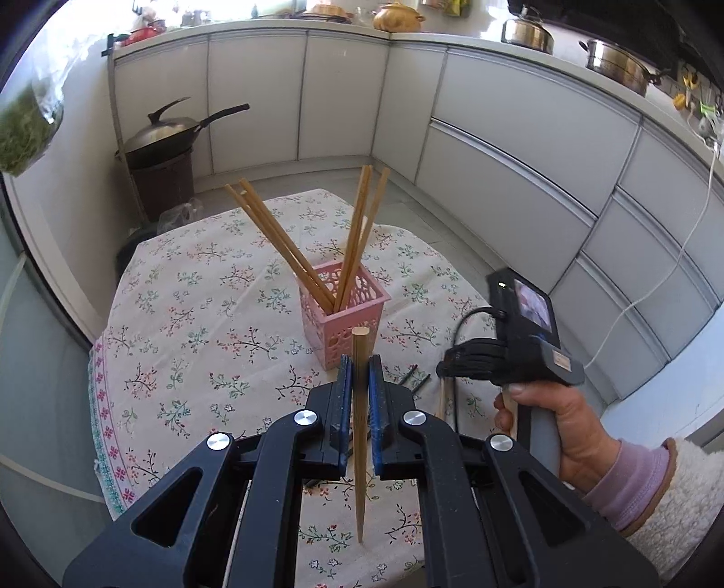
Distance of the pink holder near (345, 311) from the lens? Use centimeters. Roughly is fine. Close to 26 centimeters.
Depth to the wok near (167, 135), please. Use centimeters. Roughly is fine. About 59 centimeters.
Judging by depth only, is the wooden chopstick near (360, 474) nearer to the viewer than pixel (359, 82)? Yes
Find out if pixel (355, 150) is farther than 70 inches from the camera No
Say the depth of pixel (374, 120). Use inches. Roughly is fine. Estimated at 48 inches.
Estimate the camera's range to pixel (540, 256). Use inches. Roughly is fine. The depth is 28 inches.
